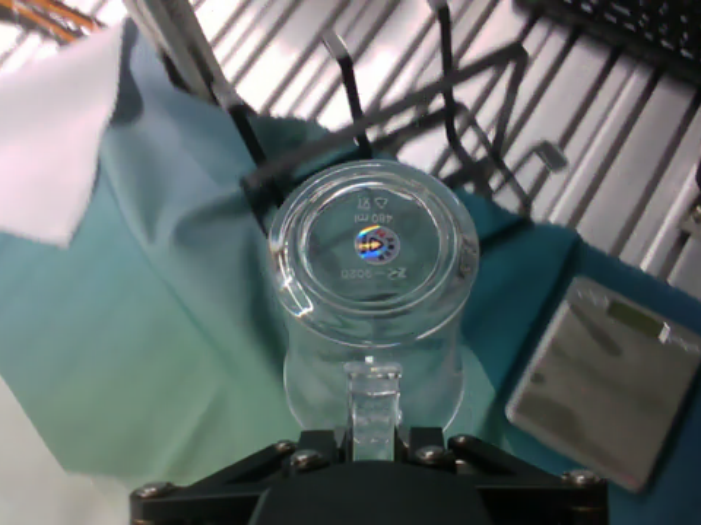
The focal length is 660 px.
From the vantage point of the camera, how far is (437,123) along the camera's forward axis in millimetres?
565

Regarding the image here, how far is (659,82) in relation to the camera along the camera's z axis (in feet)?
1.843

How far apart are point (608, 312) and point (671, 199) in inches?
4.65

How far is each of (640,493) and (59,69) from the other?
1.869 feet

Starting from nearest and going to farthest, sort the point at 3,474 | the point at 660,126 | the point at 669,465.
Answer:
the point at 669,465
the point at 3,474
the point at 660,126

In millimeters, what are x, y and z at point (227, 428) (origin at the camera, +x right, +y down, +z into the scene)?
(-91, 123, 497)

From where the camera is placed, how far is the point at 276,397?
0.494m

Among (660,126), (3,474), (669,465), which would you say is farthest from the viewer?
(660,126)

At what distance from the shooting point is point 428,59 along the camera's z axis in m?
0.586

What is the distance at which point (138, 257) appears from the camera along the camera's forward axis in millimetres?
546

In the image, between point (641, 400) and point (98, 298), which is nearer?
point (641, 400)

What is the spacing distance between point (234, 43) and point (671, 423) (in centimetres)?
48.0

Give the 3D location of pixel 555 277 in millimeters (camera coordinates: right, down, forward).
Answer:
(159, 12, 505)

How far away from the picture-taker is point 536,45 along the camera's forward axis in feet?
1.910

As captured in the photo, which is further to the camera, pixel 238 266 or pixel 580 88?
pixel 580 88

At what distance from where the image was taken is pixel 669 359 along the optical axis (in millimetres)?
476

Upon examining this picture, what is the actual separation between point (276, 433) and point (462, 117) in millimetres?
301

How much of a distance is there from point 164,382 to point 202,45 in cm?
25.7

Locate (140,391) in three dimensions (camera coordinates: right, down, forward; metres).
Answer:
(-0.159, 0.098, 0.512)

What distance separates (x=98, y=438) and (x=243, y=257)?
17.1 cm

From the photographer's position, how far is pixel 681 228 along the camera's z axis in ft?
1.704

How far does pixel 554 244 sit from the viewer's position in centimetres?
51.2

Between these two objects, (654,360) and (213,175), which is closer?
(654,360)
